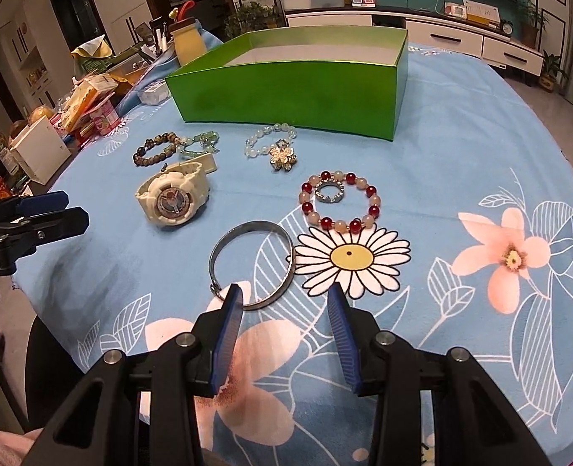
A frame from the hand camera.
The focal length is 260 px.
The distance of the round table at pixel 480,127 from the cream plastic watch at pixel 171,199 is about 0.316 metres.
The z-distance from the camera to the cream plastic watch at pixel 171,199 is 0.181 metres.
Of the spot at 295,98 and the spot at 231,385, nearest the camera position is the spot at 231,385.
Measured point to point, the spot at 244,285 and the open green cardboard box at pixel 291,94 are 0.175 metres apart.
